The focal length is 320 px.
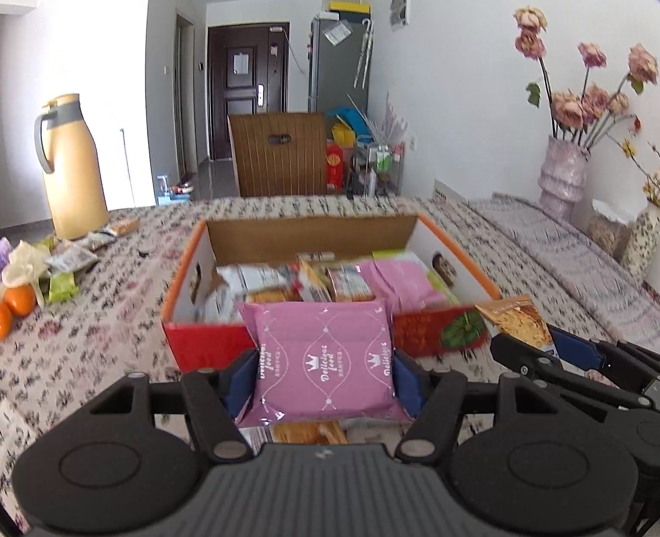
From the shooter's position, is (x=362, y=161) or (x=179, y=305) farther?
(x=362, y=161)

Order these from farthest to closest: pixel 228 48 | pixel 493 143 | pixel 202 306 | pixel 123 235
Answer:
1. pixel 228 48
2. pixel 493 143
3. pixel 123 235
4. pixel 202 306

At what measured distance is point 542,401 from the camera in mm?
71

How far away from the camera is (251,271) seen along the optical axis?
32.1 centimetres

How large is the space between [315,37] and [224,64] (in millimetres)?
2084

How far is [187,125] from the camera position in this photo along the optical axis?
134.95 inches

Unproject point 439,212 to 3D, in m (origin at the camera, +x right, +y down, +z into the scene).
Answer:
(0.257, -0.132, 0.715)

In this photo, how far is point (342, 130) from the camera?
2.603 metres

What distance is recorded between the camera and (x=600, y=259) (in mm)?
510

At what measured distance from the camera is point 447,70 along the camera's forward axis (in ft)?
4.431

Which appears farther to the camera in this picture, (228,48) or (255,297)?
(228,48)

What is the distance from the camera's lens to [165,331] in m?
0.244

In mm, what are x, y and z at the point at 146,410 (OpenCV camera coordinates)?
(-48, 37, 68)

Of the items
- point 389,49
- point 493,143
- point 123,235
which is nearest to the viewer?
point 123,235

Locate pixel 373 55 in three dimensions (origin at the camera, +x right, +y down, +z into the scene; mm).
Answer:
(415, -1983, 2497)

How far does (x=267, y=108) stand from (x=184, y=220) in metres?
4.346

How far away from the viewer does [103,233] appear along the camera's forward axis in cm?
53.3

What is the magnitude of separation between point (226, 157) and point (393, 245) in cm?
452.8

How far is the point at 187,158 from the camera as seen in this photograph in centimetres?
354.9

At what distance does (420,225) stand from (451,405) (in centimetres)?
42.5

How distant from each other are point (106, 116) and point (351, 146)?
7.213ft

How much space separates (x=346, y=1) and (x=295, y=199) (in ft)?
11.382

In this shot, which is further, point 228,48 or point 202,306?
point 228,48
